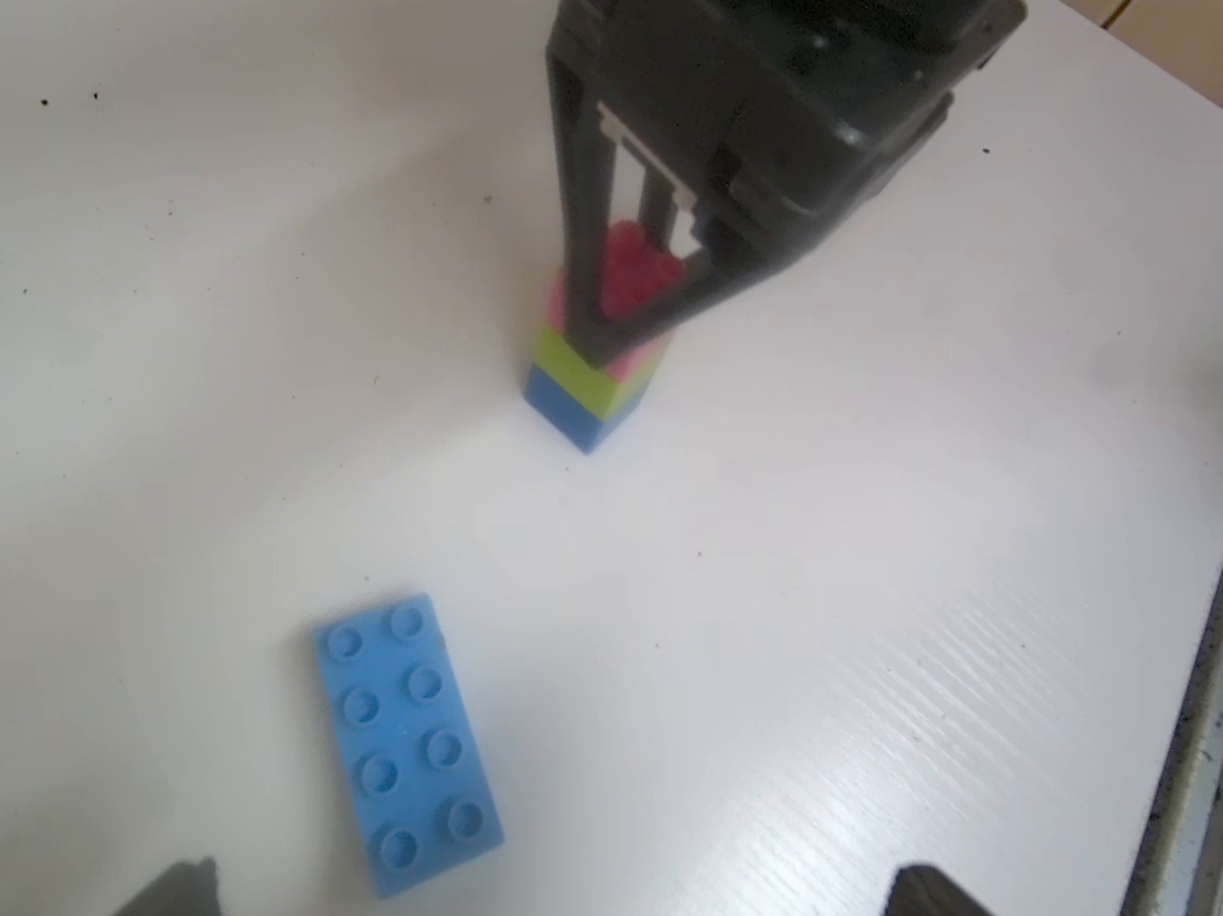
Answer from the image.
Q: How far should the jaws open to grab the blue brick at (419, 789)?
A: 31 mm
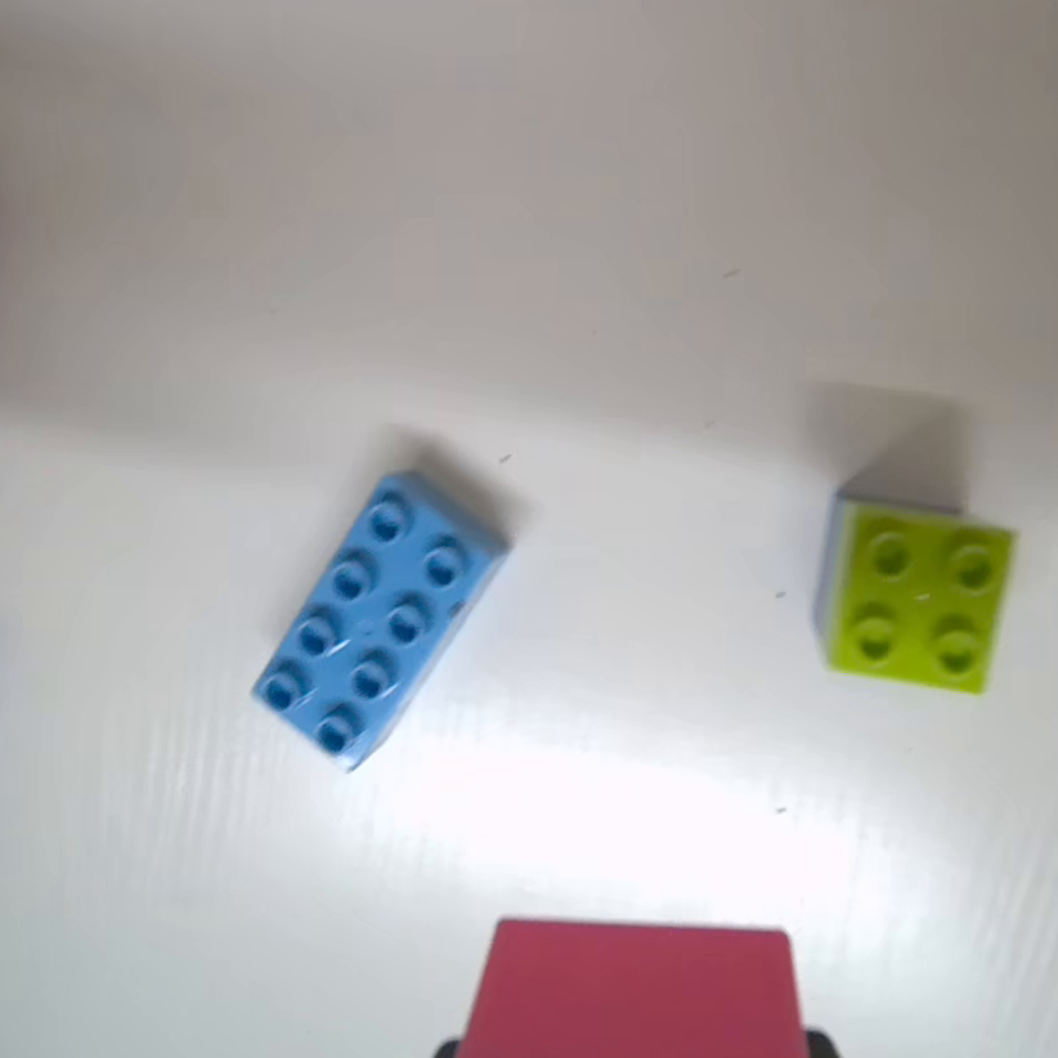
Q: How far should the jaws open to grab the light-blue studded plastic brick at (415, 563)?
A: 32 mm
